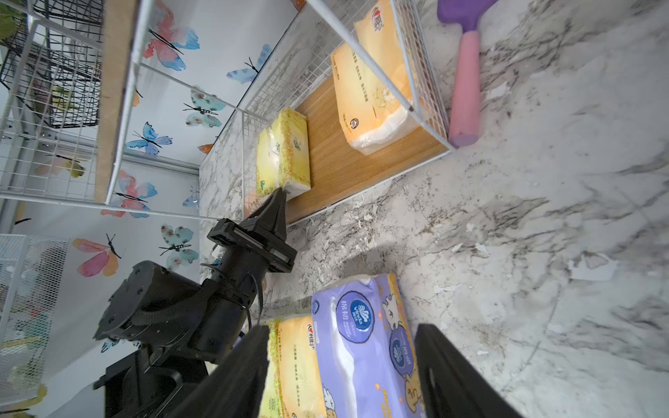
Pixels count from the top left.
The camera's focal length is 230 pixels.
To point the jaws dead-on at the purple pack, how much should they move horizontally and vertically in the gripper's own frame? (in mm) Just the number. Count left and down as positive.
-27, +124

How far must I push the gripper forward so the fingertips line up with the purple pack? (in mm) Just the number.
76

